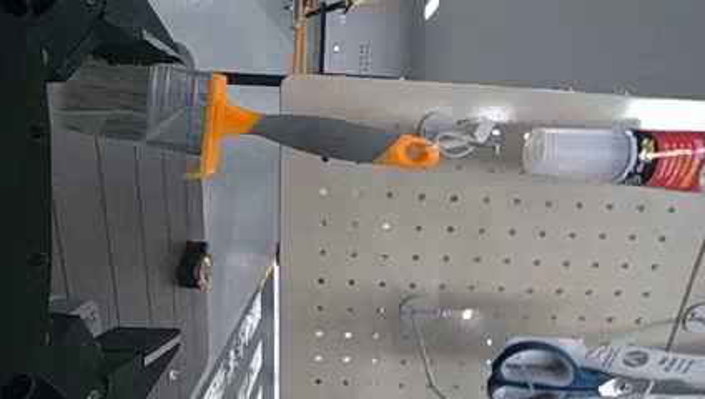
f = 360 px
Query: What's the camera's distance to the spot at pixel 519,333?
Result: 36.0 centimeters.
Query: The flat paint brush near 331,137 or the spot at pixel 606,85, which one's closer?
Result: The flat paint brush near 331,137.
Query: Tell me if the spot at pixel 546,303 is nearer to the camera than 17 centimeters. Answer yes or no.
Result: No.
